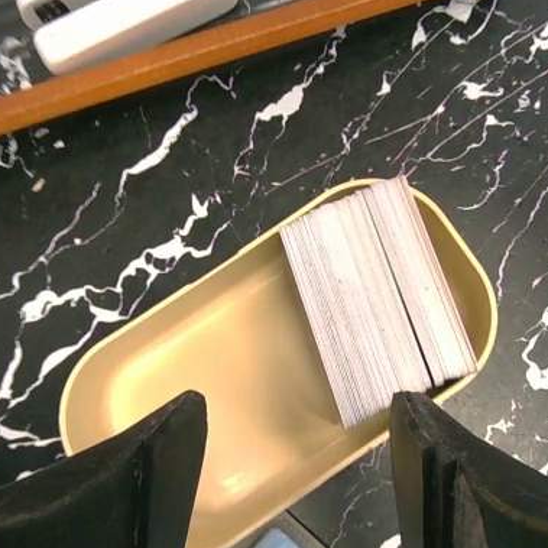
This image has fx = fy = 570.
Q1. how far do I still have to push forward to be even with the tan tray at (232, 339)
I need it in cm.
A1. 9.4

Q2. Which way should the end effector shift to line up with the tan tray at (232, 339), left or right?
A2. left

